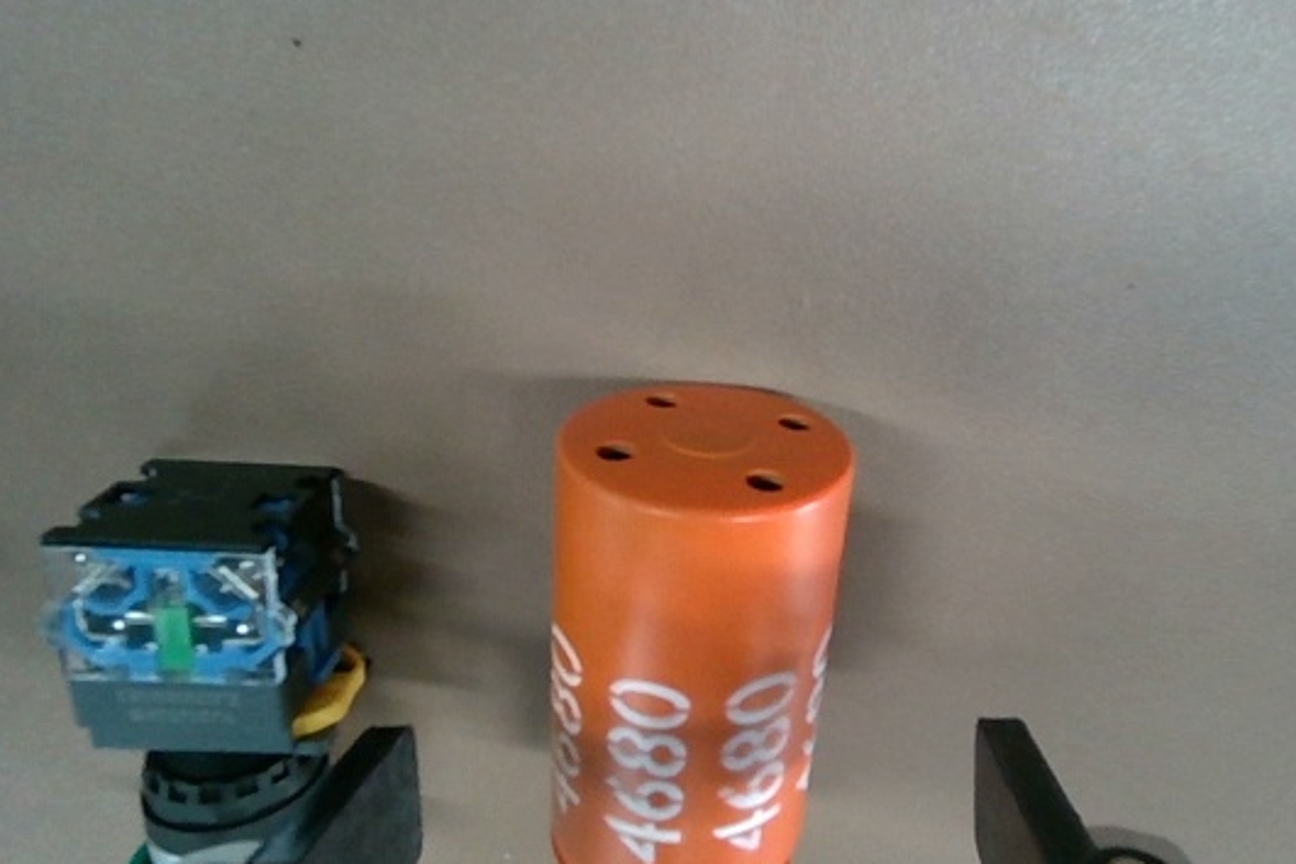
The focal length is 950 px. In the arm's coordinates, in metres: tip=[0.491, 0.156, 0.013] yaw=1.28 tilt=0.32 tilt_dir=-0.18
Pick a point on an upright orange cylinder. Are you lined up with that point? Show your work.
Upright orange cylinder: pixel (699, 648)
Spot straight below the gripper: (702, 744)
Offset right in the image ≈ 0.002 m
Offset up in the image ≈ 0.036 m
Image right, in the arm's axes = (cos(yaw), sin(yaw)) = (cos(1.28), sin(1.28)) = (0.287, 0.958)
Image up, in the arm's axes = (-sin(yaw), cos(yaw)) = (-0.958, 0.287)
Move = offset right × image right + offset up × image up = 0.002 × (0.287, 0.958) + 0.036 × (-0.958, 0.287) = (-0.034, 0.012) m
Target = tip + move = (0.491, 0.156) + (-0.034, 0.012) = (0.457, 0.168) m
Distance to move = √((-0.034)² + 0.012²) = 0.036 m
Lined up (within 0.02 m)? 0.036 ≥ 0.02, so no
